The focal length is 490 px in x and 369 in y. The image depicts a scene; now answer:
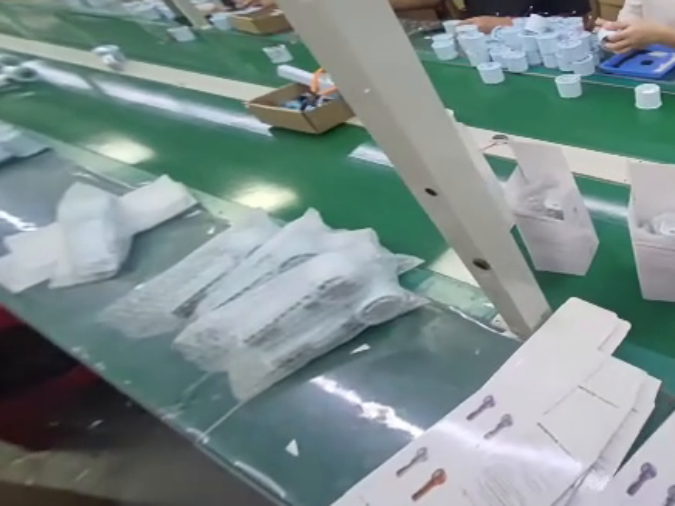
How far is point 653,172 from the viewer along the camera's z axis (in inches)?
17.00

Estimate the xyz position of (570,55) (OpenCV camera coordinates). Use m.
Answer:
(0.437, -0.574, 0.987)

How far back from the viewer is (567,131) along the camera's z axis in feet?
3.397

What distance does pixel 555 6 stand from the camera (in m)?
1.299

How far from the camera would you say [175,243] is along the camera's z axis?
112.0cm

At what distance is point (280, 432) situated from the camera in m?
0.682

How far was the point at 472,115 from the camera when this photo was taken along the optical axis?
1315 millimetres

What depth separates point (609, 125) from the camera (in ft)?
3.087

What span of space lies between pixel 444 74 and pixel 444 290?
97.3cm

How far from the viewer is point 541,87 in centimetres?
106.1

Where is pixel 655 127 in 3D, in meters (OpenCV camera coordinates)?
(0.570, -0.310, 0.853)

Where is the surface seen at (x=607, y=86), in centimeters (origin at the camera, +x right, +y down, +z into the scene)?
(49.7, -45.4, 92.2)

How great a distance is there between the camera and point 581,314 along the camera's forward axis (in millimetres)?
552

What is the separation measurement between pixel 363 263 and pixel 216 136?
106.3 cm
